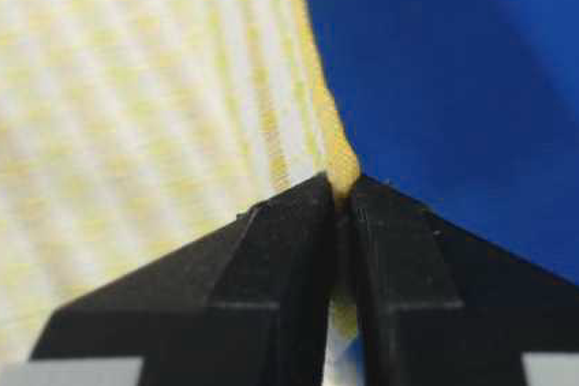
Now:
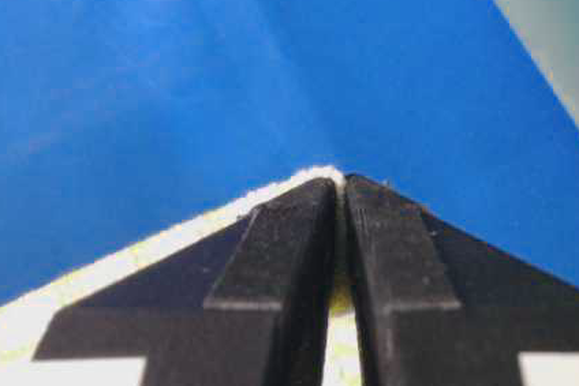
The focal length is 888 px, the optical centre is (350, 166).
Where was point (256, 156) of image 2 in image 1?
out of view
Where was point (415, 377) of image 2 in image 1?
on the gripper
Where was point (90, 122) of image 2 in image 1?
out of view
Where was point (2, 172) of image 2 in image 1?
out of view
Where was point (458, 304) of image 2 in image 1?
on the gripper
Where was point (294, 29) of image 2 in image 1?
out of view
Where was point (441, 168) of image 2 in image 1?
out of view
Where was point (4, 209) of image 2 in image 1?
out of view
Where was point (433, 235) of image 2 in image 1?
on the gripper
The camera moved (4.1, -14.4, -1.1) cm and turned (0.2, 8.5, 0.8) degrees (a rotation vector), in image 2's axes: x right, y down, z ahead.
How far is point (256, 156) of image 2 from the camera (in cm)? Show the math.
Match in image 1: out of view, so can't triangulate
Estimated depth ≈ 31.3 cm
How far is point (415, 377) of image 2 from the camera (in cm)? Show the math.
Match in image 1: it moves with the camera, so can't triangulate
Estimated depth ≈ 7.5 cm
